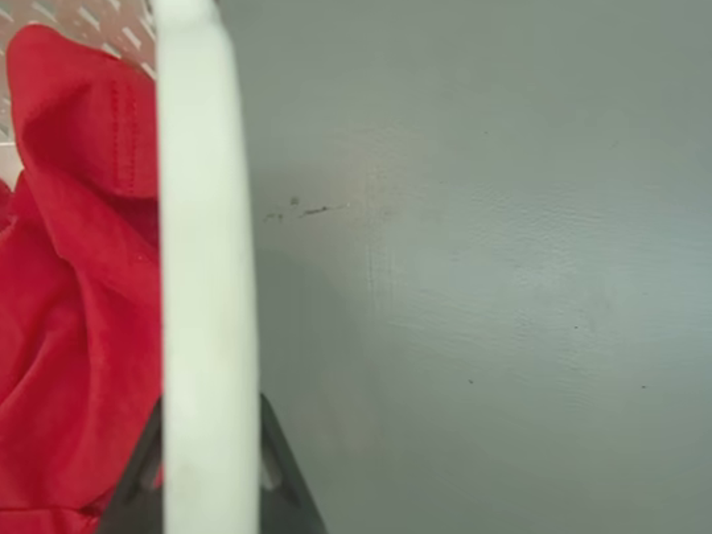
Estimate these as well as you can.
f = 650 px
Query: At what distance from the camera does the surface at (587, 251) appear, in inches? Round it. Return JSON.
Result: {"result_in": 14}
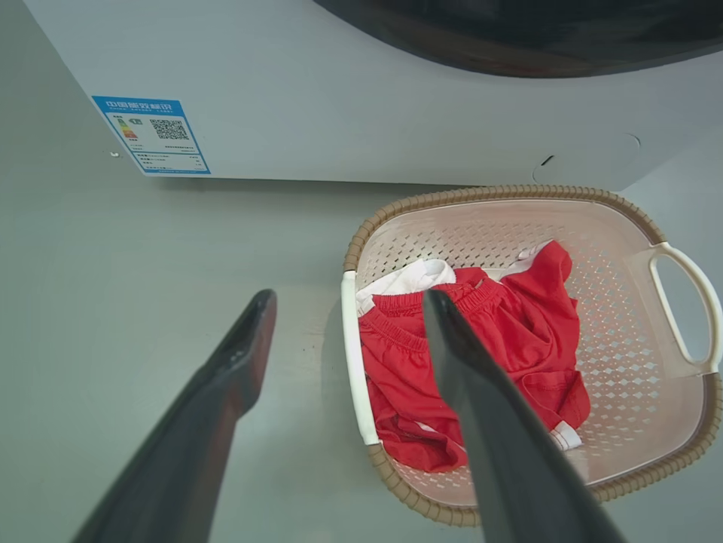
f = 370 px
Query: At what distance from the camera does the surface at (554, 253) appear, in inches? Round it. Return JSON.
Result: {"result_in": 15}
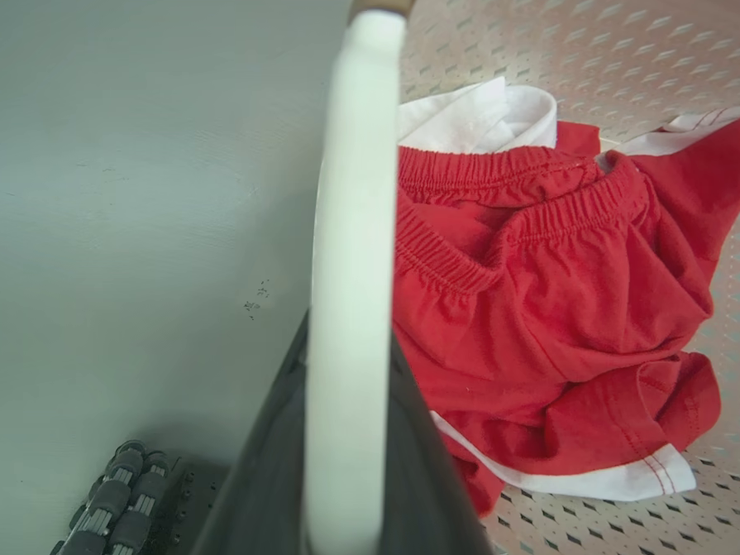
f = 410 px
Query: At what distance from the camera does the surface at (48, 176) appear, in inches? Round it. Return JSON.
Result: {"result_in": 11}
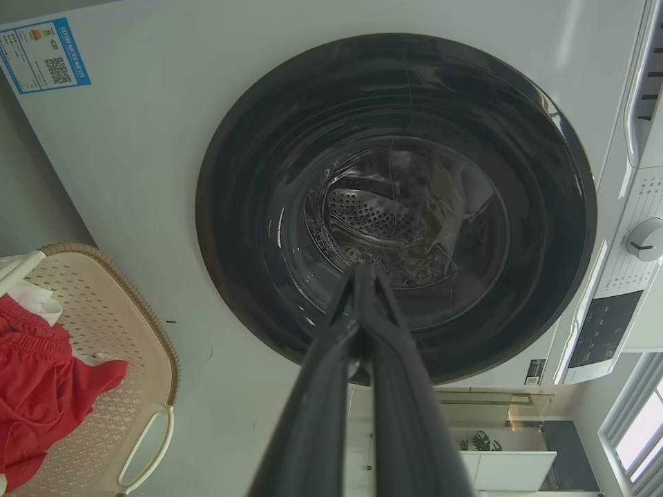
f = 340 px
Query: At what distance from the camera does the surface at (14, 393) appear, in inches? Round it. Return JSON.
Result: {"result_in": 14}
